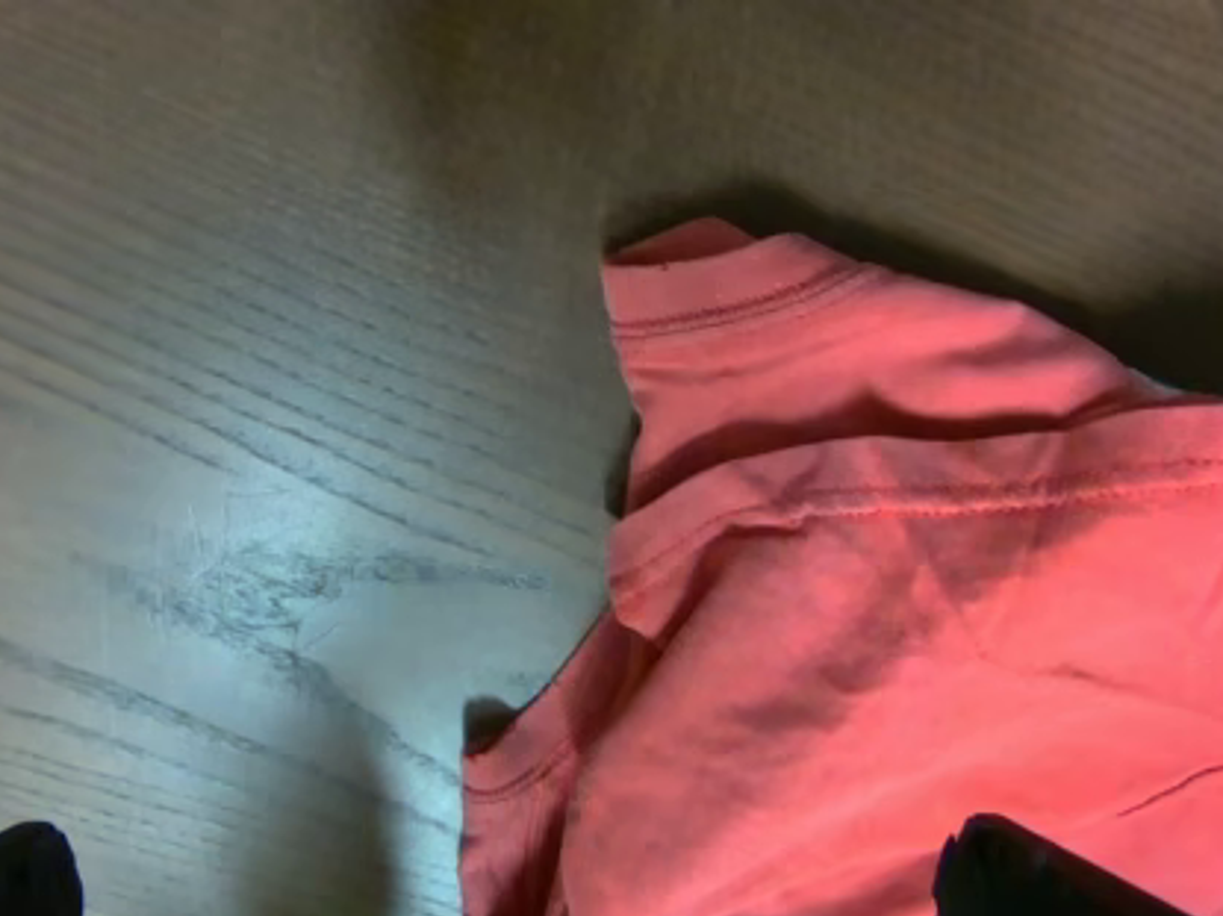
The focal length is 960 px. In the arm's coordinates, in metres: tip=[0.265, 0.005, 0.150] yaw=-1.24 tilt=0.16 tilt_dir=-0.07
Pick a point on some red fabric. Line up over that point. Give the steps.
Red fabric: pixel (1024, 587)
Spot straight below the gripper: (467, 470)
Error right in the picture ≈ 0.129 m
Error up in the picture ≈ -0.018 m
Picture right, in the arm's axes = (cos(yaw), sin(yaw)) = (cos(-1.24), sin(-1.24)) = (0.325, -0.946)
Picture up, in the arm's axes = (-sin(yaw), cos(yaw)) = (0.946, 0.325)
Move = error right × picture right + error up × picture up = 0.129 × (0.325, -0.946) + (-0.018) × (0.946, 0.325) = (0.025, -0.128) m
Goal = tip + move = (0.265, 0.005) + (0.025, -0.128) = (0.290, -0.123) m
Distance to move = √(0.025² + (-0.128)²) = 0.130 m
Lined up before moving (within 0.02 m)? 0.130 ≥ 0.02, so no
